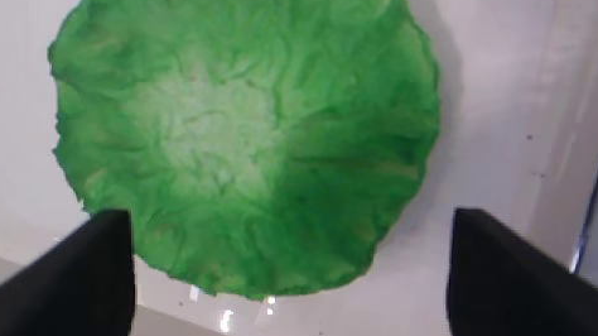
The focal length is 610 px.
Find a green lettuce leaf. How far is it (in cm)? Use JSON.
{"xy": [245, 76], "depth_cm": 18.6}
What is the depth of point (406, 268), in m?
0.202
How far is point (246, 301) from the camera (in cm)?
22.1
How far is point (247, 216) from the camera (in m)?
0.191
